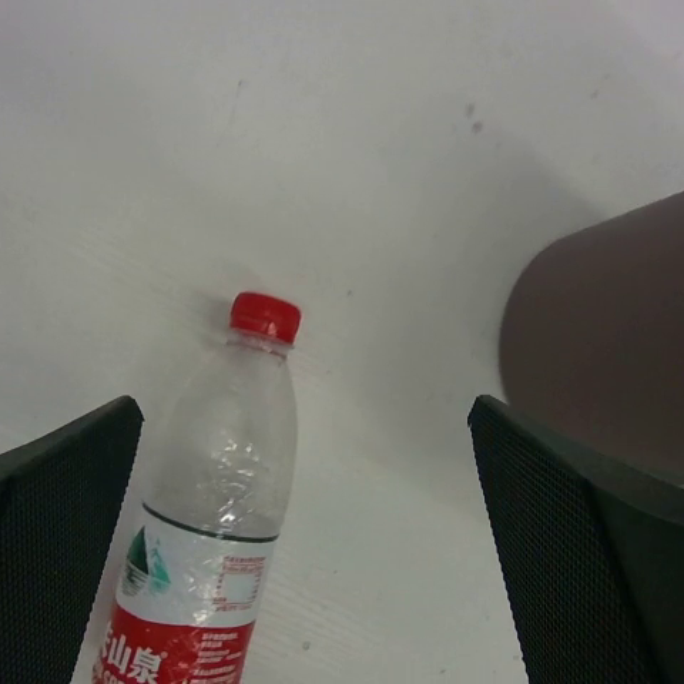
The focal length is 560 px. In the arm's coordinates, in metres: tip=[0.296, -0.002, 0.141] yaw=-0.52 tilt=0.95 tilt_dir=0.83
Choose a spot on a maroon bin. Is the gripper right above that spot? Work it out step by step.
Maroon bin: at (661, 356)
Spot straight below the gripper: (235, 416)
Gap right in the image: about 0.157 m
Gap up in the image: about 0.026 m
Image right, in the arm's axes = (cos(yaw), sin(yaw)) = (cos(-0.52), sin(-0.52)) = (0.868, -0.497)
Image up, in the arm's axes = (-sin(yaw), cos(yaw)) = (0.497, 0.868)
Move = gap right * image right + gap up * image up = 0.157 * (0.868, -0.497) + 0.026 * (0.497, 0.868) = (0.149, -0.055) m
Target = tip + move = (0.296, -0.002) + (0.149, -0.055) = (0.445, -0.057) m
Length of the move = sqrt(0.149^2 + (-0.055)^2) = 0.159 m
Lined up (within 0.02 m)? 0.159 >= 0.02, so no
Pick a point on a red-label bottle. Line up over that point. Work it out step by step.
Red-label bottle: at (213, 499)
Spot straight below the gripper: (235, 416)
Gap right in the image: about -0.011 m
Gap up in the image: about -0.033 m
Image right, in the arm's axes = (cos(yaw), sin(yaw)) = (cos(-0.52), sin(-0.52)) = (0.868, -0.497)
Image up, in the arm's axes = (-sin(yaw), cos(yaw)) = (0.497, 0.868)
Move = gap right * image right + gap up * image up = -0.011 * (0.868, -0.497) + (-0.033) * (0.497, 0.868) = (-0.026, -0.023) m
Target = tip + move = (0.296, -0.002) + (-0.026, -0.023) = (0.270, -0.025) m
Length of the move = sqrt((-0.026)^2 + (-0.023)^2) = 0.035 m
Lined up before the move (within 0.02 m)? 0.035 >= 0.02, so no
